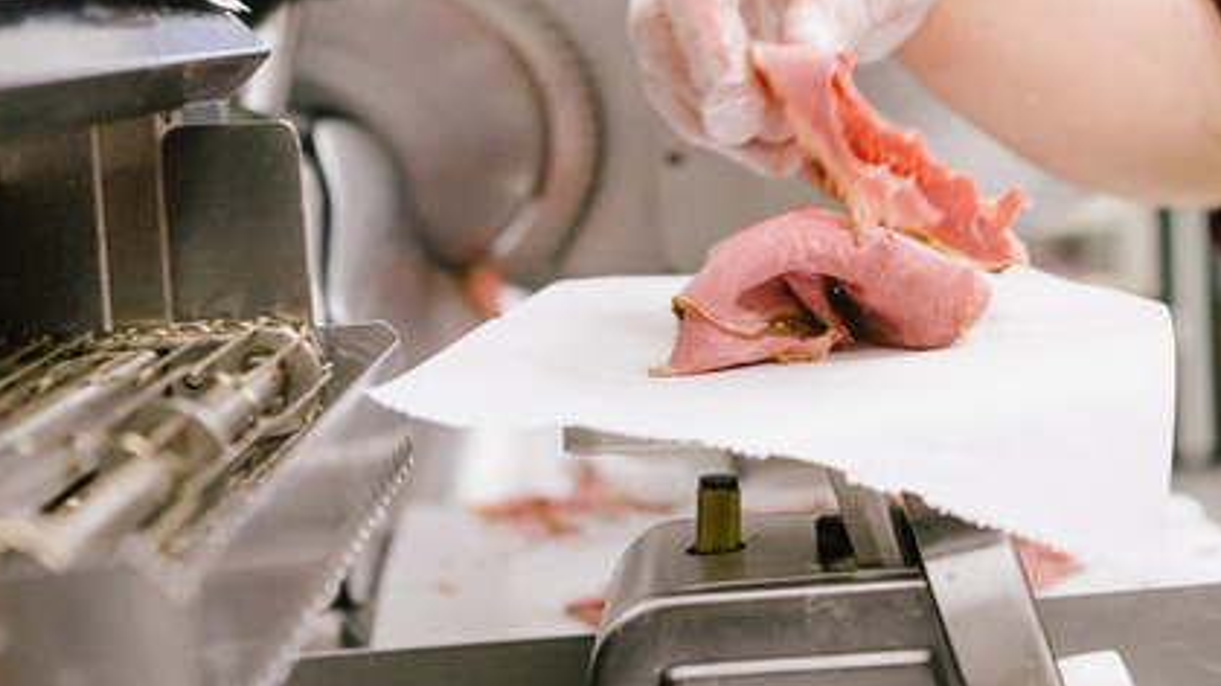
From where this photo was taken, how far away is the pink meat slice at (818, 295)? Tell me briefly.
Somewhere near 75.0 cm.
What's the camera depth reading for the white deli paper? Answer in a sentence.
That's 64.7 cm.
